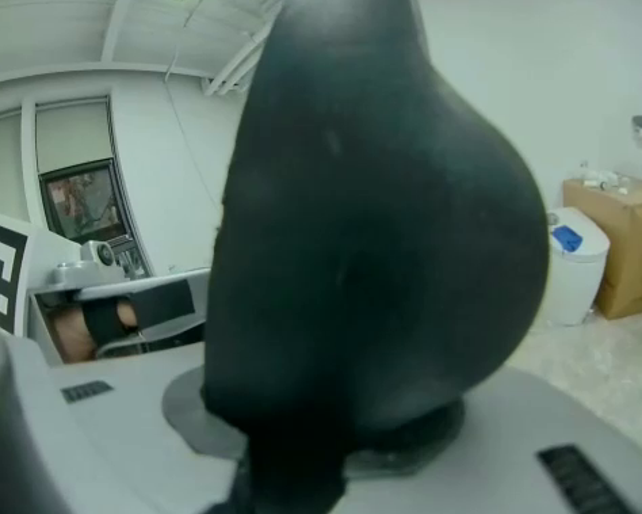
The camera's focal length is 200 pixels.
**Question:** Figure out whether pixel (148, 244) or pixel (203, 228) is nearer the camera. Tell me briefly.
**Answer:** Depth-wise, of pixel (203, 228) and pixel (148, 244), the nearer is pixel (148, 244).

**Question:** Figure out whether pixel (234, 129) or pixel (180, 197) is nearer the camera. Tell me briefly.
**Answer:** Depth-wise, of pixel (180, 197) and pixel (234, 129), the nearer is pixel (180, 197).

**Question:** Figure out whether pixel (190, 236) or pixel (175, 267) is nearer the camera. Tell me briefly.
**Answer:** Depth-wise, of pixel (175, 267) and pixel (190, 236), the nearer is pixel (175, 267).

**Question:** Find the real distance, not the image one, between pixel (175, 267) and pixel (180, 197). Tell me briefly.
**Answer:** distance from pixel (175, 267) to pixel (180, 197) is roughly 0.72 metres

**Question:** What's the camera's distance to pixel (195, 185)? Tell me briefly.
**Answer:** The camera is separated from pixel (195, 185) by 1.82 metres.

